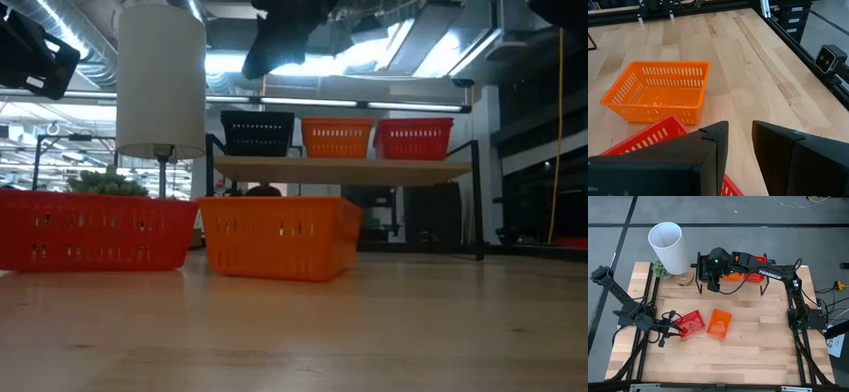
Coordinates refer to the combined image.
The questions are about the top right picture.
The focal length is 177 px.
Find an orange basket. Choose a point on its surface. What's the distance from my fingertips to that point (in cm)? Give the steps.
Where the fingertips would meet: at (740, 130), depth ≈ 11.0 cm
Orange basket: at (657, 89), depth ≈ 36.5 cm
Forward = object depth - fingertip depth = 36.5 - 11.0 = 25.5 cm
Right of the fingertips ≈ -14.8 cm
Down from the fingertips ≈ -4.0 cm
Straight-line distance = √(forward² + right² + down²) = √(25.5² + (-14.8)² + (-4.0)²) = 29.8 cm
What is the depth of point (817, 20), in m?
2.722
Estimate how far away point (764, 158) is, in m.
0.085
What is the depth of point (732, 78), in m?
0.384
